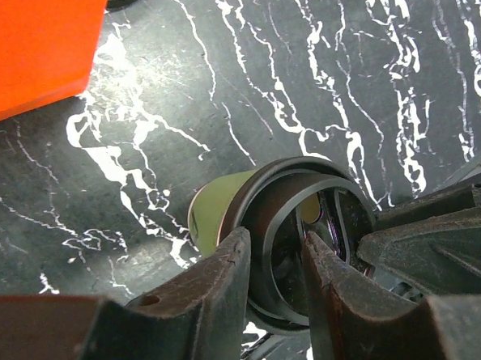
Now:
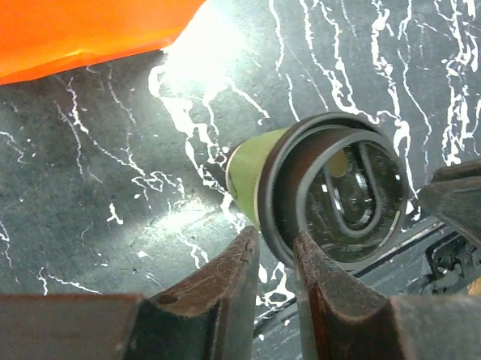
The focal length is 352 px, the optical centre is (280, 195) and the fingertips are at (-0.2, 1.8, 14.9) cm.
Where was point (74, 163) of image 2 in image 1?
out of view
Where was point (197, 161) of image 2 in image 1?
[137, 210]
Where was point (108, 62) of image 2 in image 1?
[14, 118]
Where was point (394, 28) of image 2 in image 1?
[330, 40]
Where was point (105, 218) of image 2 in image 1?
[37, 291]
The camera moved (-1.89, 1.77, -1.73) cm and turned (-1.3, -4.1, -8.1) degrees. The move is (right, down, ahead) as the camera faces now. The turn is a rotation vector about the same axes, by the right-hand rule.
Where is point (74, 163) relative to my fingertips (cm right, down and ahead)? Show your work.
Same point in image 1: out of view, so can't triangulate
Depth ≈ 22.7 cm
Right of the camera = (x − centre x) × depth / focal length = (74 − 280) × 22.7 / 352 = -13.3 cm
Down from the camera = (y − centre y) × depth / focal length = (163 − 195) × 22.7 / 352 = -2.1 cm
Offset = (right, down, depth) − fingertips = (-13.3, -2.1, 22.7) − (-0.2, 1.8, 14.9) = (-13.1, -3.9, 7.8) cm
If I closed now, would that point be between the fingertips? no
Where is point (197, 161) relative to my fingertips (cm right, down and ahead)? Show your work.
Same point in image 1: (137, 210)
Lens distortion: small
Corrected for the turn = (137, 210) rotated by (1.3, 4.1, 8.1) degrees = (165, 184)
Disparity in x = 165 − 197 = -32 px
Pixels from centre = 165 − 280 = -115 px
Depth = (focal length × move right − pixels from centre × move ahead) / disparity = (352 × (-1.89) − (-115) × (-1.73)) / (-32) = (-665.28 − 198.95) / (-32) = -864.23 / (-32) = 27.0 cm
Right of the camera = (x − centre x) × depth / focal length = (197 − 280) × 27.0 / 352 = -6.4 cm
Down from the camera = (y − centre y) × depth / focal length = (161 − 195) × 27.0 / 352 = -2.6 cm
Offset = (right, down, depth) − fingertips = (-6.4, -2.6, 27.0) − (-0.2, 1.8, 14.9) = (-6.2, -4.4, 12.1) cm
If I closed now, would that point be between the fingertips? no
